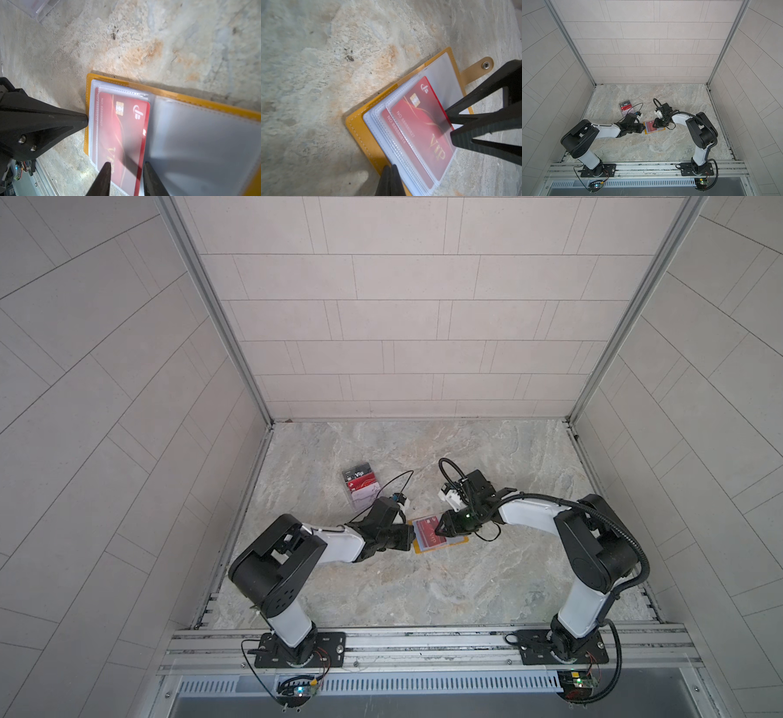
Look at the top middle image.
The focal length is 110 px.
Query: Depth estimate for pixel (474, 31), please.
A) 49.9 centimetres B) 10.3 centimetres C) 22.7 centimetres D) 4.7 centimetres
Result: C
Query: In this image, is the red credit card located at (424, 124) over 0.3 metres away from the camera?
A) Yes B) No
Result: B
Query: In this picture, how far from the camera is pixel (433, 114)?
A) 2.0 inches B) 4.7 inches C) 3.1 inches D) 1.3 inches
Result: B
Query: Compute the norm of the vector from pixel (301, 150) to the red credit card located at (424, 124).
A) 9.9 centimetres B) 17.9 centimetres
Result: A
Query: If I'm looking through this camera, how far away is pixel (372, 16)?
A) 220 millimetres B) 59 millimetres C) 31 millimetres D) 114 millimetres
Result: D
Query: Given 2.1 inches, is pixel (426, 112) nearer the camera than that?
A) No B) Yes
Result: A
